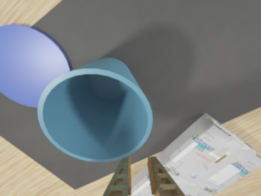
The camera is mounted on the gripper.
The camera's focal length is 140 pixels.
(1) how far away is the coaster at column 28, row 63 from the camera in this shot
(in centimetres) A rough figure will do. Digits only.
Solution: 15
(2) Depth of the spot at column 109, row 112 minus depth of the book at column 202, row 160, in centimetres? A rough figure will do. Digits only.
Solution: -5
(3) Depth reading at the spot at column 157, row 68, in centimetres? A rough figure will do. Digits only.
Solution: 16
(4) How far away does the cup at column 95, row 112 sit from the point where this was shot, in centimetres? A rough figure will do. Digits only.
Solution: 15
